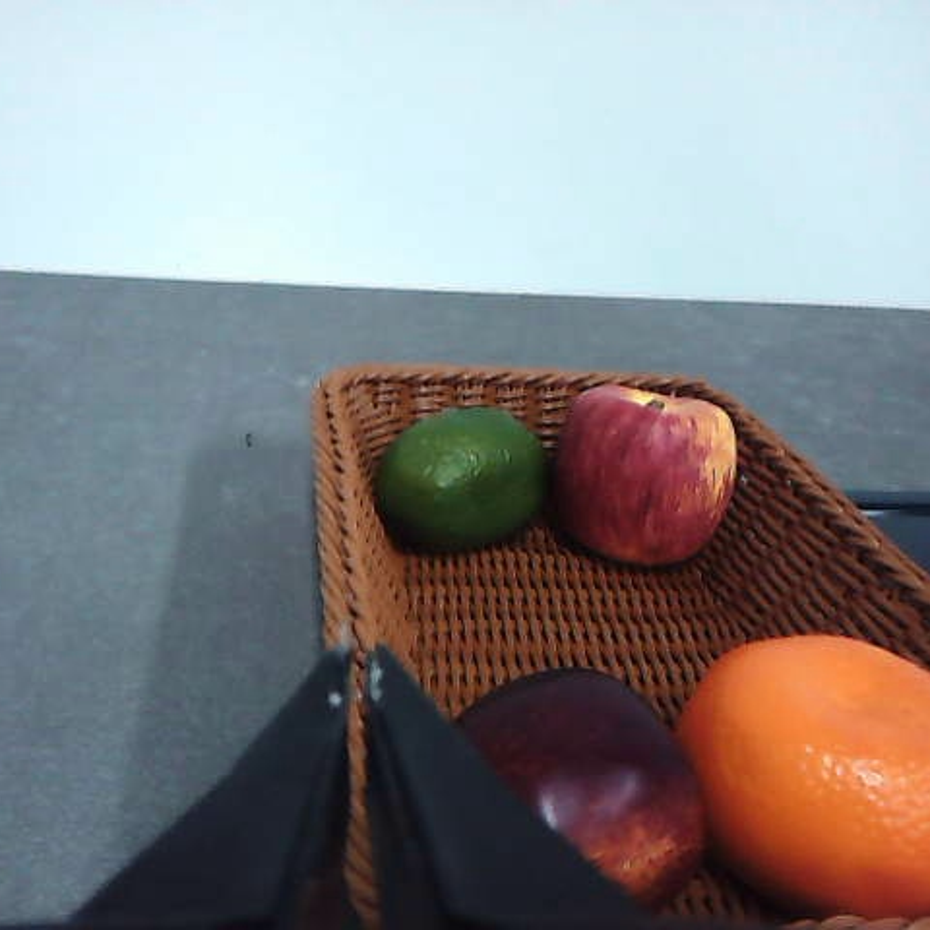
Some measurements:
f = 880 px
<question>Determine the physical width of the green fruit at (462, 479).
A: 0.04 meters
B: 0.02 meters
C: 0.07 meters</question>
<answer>C: 0.07 meters</answer>
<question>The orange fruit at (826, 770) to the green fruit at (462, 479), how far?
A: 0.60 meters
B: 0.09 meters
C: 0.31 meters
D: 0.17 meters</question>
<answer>D: 0.17 meters</answer>
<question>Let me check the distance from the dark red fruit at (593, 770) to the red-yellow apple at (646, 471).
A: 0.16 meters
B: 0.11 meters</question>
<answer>A: 0.16 meters</answer>
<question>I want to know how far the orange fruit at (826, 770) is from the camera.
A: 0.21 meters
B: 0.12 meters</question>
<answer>A: 0.21 meters</answer>
